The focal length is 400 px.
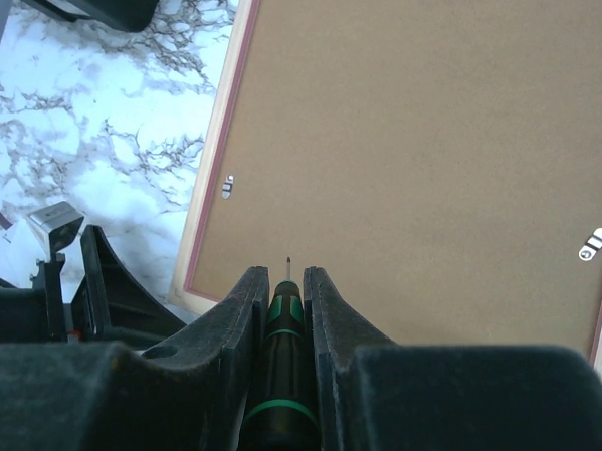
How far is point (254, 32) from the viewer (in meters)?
0.367

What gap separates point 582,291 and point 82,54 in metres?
0.558

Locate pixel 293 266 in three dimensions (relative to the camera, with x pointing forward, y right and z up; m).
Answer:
(0.324, -0.006, -0.034)

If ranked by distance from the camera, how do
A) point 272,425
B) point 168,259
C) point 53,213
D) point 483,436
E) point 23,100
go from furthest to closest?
point 23,100
point 168,259
point 53,213
point 272,425
point 483,436

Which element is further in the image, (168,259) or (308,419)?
(168,259)

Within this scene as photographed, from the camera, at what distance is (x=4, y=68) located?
535mm

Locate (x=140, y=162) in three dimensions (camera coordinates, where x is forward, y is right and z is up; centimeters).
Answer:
(41.7, -17.0, 6.7)

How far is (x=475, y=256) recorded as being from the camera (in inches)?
10.70

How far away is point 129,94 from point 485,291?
406 mm

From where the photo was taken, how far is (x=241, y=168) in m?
0.355

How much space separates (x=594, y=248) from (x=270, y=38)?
0.306 metres

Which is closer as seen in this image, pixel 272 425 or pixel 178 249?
pixel 272 425

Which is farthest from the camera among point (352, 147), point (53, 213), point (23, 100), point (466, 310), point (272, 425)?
point (23, 100)

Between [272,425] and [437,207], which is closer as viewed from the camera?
[272,425]

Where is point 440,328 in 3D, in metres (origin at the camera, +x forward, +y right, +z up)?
(0.274, 0.098, -0.073)

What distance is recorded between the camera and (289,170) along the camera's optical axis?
0.336 m

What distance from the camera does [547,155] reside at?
0.867ft

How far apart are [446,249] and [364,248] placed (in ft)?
0.196

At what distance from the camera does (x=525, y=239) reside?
0.262m

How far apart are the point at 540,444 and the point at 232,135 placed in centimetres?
35.7

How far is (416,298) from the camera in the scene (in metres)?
0.283

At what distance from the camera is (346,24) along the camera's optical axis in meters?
0.331

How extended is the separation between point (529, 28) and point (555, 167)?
10.4 cm
